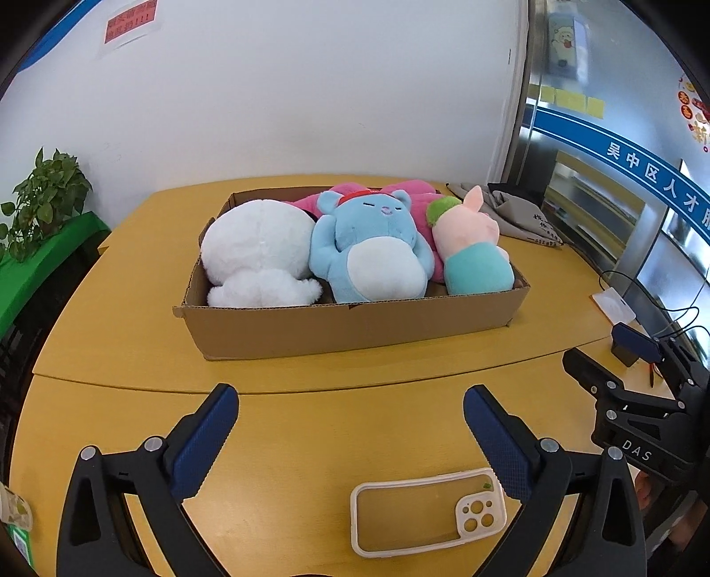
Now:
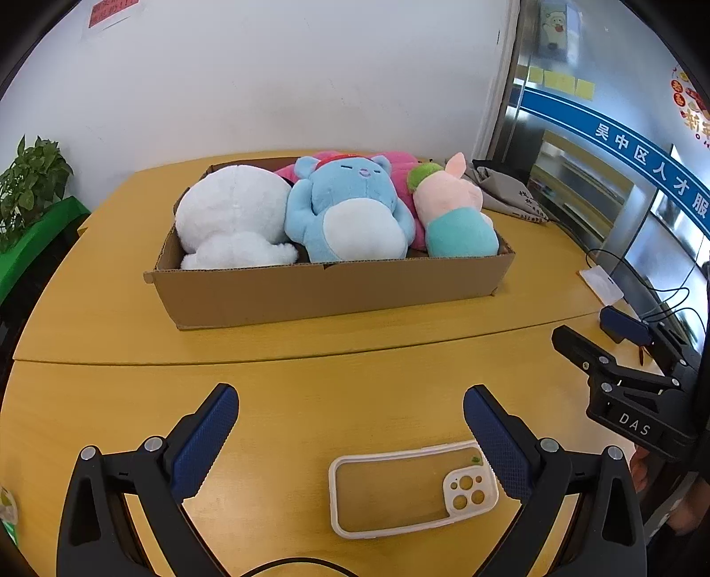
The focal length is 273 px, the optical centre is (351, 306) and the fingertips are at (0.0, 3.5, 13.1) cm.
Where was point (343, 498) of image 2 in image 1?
[363, 521]
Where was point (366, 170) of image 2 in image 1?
[388, 207]
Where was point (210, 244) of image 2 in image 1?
[237, 279]
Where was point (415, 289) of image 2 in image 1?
[434, 324]
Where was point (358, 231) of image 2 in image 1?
[381, 271]
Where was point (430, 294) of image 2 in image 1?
[448, 328]
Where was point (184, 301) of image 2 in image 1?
[213, 335]
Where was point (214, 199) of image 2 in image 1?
[240, 235]
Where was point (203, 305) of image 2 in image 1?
[232, 339]
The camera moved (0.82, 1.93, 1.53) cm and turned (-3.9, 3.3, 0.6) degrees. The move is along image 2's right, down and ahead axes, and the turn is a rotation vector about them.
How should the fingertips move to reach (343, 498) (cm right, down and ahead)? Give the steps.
Same point in image 1: (363, 521)
Lens distortion: too large to triangulate
Depth by eye ≈ 18.6 cm
Right of the camera ≈ -0.7 cm
Down from the camera ≈ 15.9 cm
Offset = (right, down, depth) − fingertips = (-0.7, 15.9, 18.6) − (0.0, 3.5, 13.1) = (-0.7, 12.4, 5.5) cm
Between the fingers? no
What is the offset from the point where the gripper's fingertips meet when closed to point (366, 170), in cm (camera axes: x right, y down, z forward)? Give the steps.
Same point in image 1: (388, 207)
Lens distortion: too large to triangulate
Depth by eye ≈ 30.3 cm
Right of the camera ≈ 1.8 cm
Down from the camera ≈ -16.6 cm
Offset = (right, down, depth) − fingertips = (1.8, -16.6, 30.3) − (0.0, 3.5, 13.1) = (1.8, -20.1, 17.2) cm
Between the fingers? no
